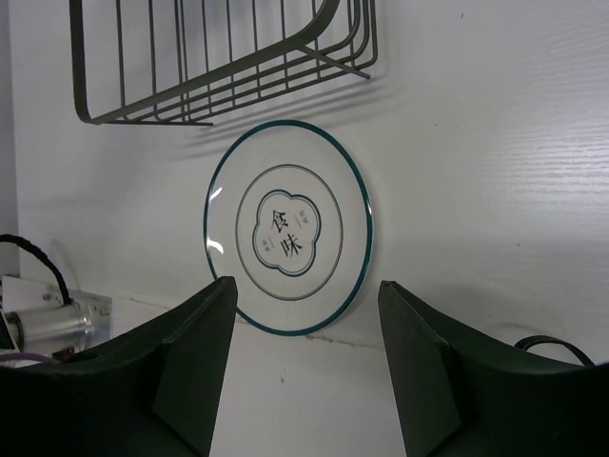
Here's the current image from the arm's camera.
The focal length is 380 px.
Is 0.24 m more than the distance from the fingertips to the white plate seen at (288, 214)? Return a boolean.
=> True
